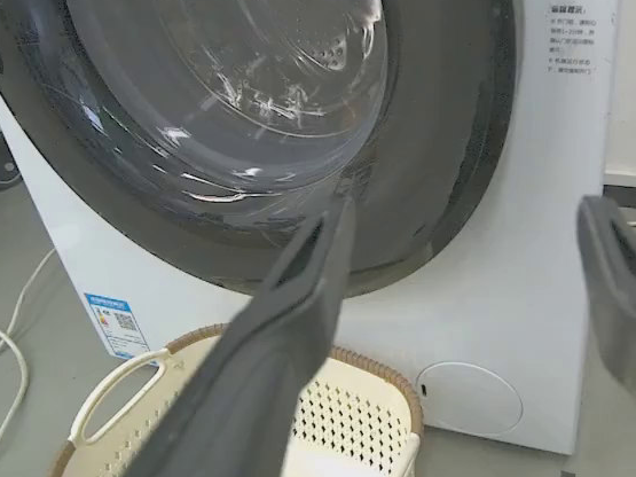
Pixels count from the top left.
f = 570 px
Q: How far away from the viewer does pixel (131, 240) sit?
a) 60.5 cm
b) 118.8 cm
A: a
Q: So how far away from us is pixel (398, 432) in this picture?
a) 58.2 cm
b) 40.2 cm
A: a
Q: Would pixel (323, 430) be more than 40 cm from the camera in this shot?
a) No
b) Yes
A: b
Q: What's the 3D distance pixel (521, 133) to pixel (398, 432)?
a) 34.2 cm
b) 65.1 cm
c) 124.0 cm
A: a
